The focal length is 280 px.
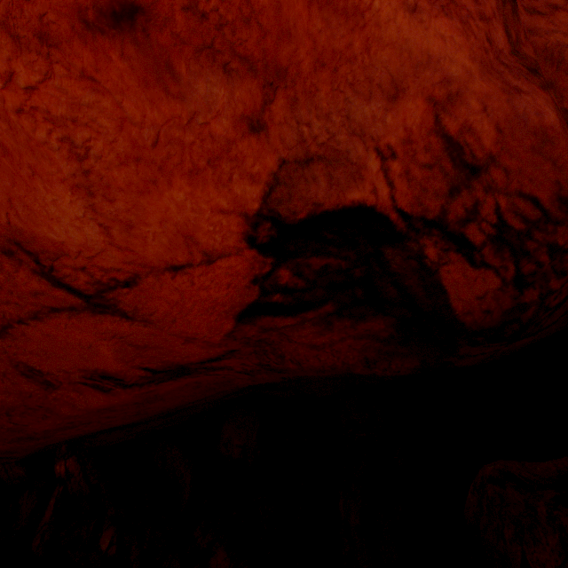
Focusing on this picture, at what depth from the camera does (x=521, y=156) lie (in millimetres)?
2754

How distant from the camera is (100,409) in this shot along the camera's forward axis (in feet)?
12.9

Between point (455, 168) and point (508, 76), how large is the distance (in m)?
0.93

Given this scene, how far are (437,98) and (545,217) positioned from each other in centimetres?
179

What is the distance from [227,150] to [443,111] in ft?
6.20

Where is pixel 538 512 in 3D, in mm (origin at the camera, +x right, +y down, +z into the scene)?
(4053, 3643, 4527)

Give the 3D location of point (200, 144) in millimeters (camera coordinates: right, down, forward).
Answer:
(-589, -981, 1993)

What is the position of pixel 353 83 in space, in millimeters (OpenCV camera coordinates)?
(521, -1496, 2123)

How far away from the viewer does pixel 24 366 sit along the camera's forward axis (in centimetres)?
298

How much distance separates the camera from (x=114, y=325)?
2.74 m

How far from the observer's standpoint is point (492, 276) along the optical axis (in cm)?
325

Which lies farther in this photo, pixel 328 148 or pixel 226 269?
pixel 226 269

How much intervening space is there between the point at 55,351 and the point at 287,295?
2426 millimetres

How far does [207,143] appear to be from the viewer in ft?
6.57

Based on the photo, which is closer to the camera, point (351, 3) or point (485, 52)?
point (351, 3)

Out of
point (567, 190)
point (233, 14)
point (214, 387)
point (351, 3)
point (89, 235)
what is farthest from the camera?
point (214, 387)

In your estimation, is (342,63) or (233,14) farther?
(342,63)

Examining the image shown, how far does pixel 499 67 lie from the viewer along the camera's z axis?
2.61m

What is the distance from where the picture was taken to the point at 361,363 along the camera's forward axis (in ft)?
13.5

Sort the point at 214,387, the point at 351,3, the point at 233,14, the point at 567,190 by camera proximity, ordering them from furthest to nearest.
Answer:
the point at 214,387, the point at 567,190, the point at 351,3, the point at 233,14

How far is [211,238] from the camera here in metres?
2.43

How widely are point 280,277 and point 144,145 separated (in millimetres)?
1608

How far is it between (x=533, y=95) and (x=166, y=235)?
11.8 feet
